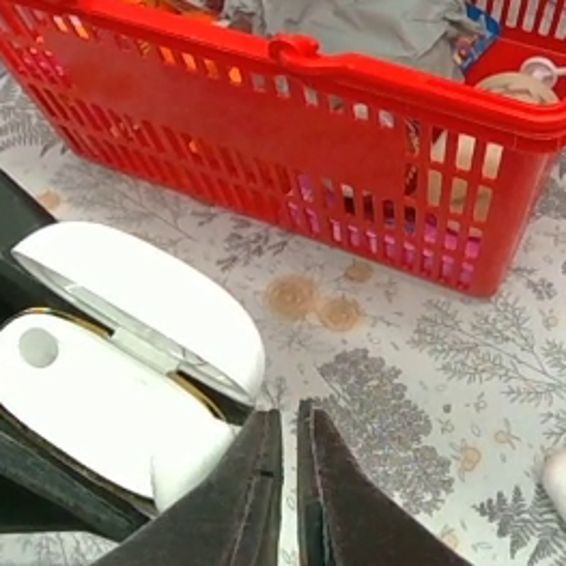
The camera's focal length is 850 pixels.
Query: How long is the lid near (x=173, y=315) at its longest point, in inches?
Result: 1.9 in
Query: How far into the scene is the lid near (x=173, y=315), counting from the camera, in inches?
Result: 5.7 in
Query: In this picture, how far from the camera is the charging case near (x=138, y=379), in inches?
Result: 6.1 in
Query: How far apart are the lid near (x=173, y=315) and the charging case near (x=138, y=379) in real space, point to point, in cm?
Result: 1.7 cm
